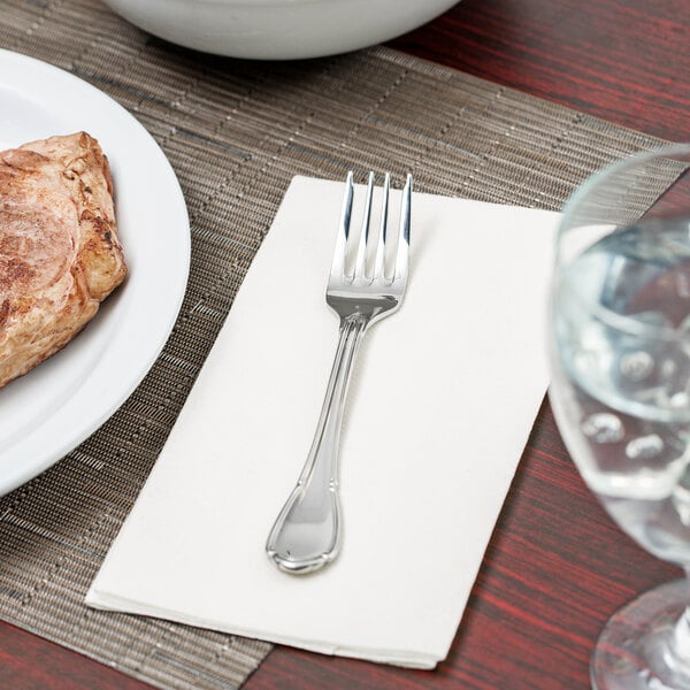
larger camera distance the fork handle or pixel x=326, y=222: pixel x=326, y=222
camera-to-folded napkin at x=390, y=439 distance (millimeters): 597
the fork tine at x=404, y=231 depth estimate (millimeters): 659
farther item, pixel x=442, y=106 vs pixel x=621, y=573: pixel x=442, y=106
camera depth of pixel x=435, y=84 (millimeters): 768
